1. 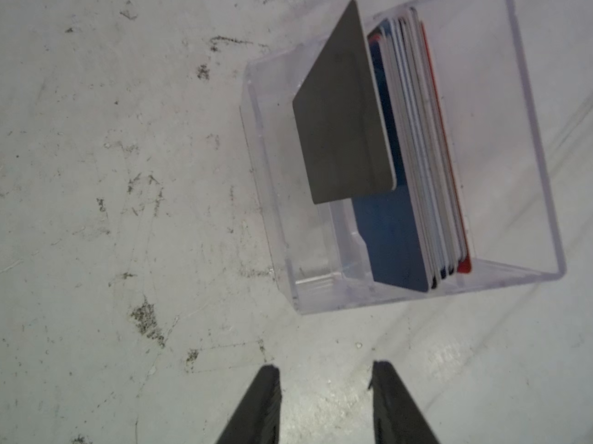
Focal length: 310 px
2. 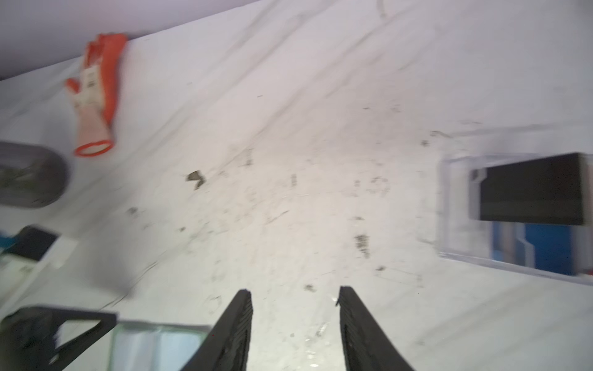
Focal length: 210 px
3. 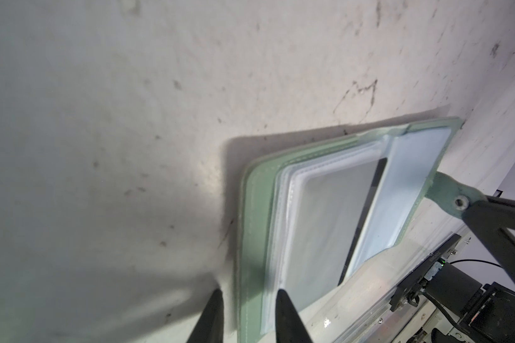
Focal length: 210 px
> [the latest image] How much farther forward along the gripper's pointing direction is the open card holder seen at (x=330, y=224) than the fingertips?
1.0 in.
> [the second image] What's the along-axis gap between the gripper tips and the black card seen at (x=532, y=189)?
4.0 in.
